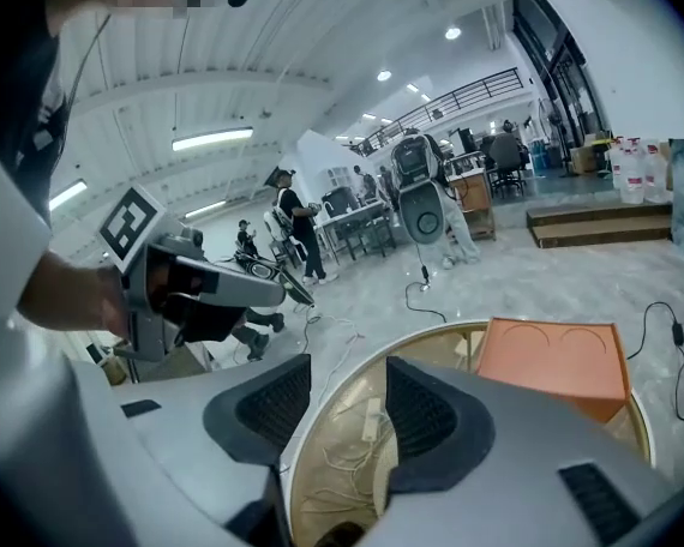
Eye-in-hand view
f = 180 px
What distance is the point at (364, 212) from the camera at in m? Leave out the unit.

2.6

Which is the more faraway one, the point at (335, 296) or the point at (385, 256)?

point at (385, 256)

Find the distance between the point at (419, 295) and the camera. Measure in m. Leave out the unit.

1.4

